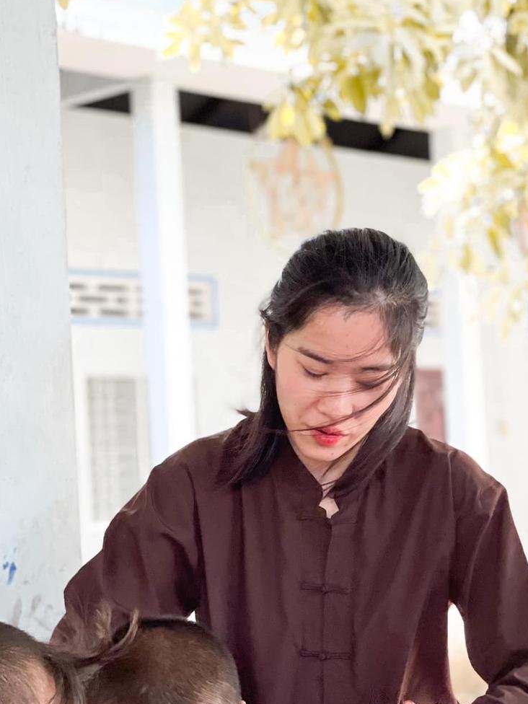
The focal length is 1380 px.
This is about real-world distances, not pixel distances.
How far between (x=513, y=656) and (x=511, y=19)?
3884 mm

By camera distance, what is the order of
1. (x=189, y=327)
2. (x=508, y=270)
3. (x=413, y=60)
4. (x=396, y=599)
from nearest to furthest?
(x=396, y=599)
(x=413, y=60)
(x=508, y=270)
(x=189, y=327)

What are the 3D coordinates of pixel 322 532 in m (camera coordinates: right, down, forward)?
(0.08, 0.24, 1.83)

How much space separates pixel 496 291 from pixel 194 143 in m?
4.36

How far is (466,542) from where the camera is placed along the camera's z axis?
5.89ft

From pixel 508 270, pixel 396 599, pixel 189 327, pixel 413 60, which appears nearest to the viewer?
pixel 396 599

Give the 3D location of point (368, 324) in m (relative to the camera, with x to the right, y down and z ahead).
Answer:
(0.13, -0.03, 1.72)

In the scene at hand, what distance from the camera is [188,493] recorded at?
1.85 m

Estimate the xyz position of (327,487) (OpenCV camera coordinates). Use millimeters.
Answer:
(86, 181, 1842)

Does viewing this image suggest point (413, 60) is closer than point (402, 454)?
No

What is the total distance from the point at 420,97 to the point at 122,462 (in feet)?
20.7

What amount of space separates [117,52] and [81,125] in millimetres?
2107

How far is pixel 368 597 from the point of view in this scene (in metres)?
1.80

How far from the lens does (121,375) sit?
412 inches

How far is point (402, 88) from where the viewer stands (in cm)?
496

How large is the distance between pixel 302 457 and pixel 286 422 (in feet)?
0.23

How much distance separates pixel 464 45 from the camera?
5238 mm

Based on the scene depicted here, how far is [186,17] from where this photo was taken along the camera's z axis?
17.9 ft

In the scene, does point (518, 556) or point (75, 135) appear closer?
point (518, 556)

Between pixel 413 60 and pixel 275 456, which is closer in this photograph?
pixel 275 456

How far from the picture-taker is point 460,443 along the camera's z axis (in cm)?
1049

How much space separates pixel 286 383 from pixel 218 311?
30.8 feet

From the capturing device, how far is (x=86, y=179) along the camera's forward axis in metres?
10.4
